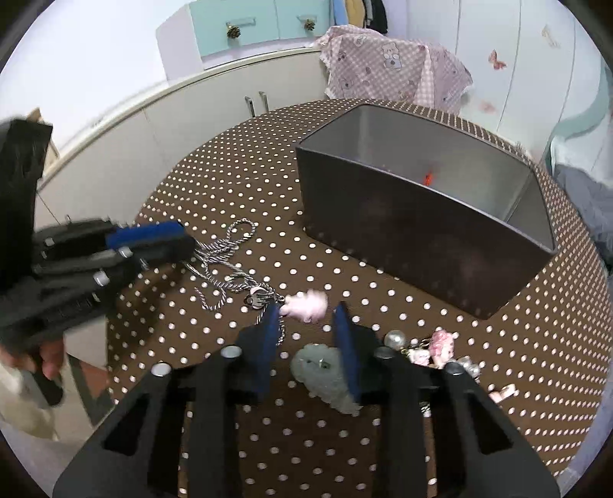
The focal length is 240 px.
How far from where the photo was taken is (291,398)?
0.100 meters

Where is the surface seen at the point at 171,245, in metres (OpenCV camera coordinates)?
(-0.080, -0.003, 0.125)

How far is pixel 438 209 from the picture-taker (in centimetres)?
8.8

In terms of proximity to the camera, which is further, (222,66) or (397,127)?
(222,66)

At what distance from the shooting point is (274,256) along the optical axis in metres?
0.154

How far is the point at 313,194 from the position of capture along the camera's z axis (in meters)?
0.130

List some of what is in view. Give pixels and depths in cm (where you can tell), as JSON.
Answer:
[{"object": "chain", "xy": [226, 253]}, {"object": "dark open box", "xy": [422, 215], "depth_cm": 9.5}, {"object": "pink charm", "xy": [307, 305], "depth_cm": 12.9}]

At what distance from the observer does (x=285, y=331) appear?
0.403 ft

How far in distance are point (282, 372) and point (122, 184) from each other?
0.677m

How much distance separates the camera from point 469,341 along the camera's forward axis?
0.105 m

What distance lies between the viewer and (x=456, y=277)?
106 millimetres

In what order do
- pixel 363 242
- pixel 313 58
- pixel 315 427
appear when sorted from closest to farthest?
1. pixel 315 427
2. pixel 363 242
3. pixel 313 58

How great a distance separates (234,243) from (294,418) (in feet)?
0.397

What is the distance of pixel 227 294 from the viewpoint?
139 mm

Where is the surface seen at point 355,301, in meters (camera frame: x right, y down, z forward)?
(0.029, 0.029, 0.131)

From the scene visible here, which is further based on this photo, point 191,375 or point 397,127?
point 397,127

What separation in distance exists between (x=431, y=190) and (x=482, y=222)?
0.086 feet

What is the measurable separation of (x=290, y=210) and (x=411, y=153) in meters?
0.108
